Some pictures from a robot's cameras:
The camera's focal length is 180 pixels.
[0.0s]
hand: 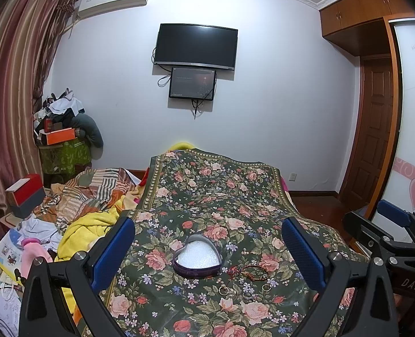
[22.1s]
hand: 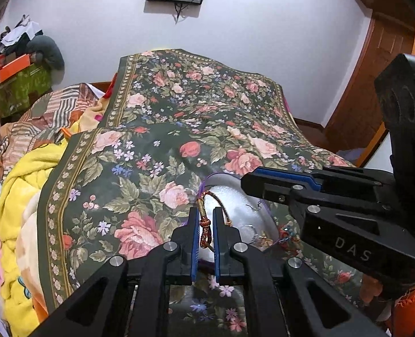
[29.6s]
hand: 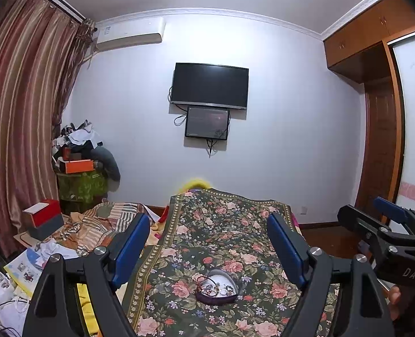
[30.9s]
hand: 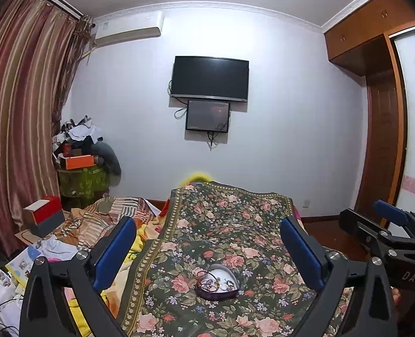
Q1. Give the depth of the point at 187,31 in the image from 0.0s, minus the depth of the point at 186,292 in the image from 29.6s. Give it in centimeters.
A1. 89 cm

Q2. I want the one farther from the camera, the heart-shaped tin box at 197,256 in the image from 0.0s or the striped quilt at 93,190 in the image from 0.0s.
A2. the striped quilt

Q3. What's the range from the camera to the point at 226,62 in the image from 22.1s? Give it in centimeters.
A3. 131 cm

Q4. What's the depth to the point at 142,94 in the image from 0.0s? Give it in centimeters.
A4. 148 cm

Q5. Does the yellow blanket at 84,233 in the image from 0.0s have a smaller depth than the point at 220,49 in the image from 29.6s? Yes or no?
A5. yes

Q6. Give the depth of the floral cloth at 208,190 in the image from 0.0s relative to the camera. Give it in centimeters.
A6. 79 cm

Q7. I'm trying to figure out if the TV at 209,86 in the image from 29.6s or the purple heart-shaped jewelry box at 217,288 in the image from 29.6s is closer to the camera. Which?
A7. the purple heart-shaped jewelry box

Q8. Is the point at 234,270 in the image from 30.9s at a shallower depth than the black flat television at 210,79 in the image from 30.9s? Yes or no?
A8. yes

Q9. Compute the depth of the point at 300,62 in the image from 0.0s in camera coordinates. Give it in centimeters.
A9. 144 cm

